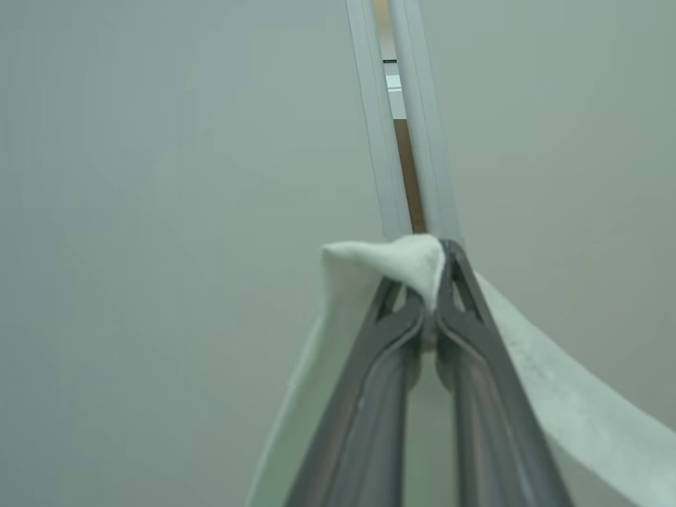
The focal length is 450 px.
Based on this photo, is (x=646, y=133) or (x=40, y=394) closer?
(x=40, y=394)

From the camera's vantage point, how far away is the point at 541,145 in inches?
16.97

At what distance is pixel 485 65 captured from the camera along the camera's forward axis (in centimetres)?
44.2

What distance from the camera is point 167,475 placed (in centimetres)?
38.3

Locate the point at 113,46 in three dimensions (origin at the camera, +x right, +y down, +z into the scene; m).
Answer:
(-0.193, -0.180, 0.411)

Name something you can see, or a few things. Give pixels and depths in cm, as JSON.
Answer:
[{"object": "pale partition wall", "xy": [102, 189], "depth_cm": 39.8}]

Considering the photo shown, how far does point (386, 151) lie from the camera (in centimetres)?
43.3

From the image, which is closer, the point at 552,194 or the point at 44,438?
the point at 44,438

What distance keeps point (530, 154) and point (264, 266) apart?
0.281 m

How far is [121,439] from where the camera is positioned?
0.383 metres

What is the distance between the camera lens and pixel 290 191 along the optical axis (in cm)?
41.2

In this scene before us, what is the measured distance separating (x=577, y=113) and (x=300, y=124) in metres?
0.289

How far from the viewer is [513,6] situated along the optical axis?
458mm

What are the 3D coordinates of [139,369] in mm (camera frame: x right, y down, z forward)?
(-154, 92, 388)

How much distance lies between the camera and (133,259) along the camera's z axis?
0.395 meters

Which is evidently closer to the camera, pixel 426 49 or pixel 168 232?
pixel 168 232

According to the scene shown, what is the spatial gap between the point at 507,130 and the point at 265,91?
238 millimetres

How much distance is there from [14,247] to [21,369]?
95 millimetres
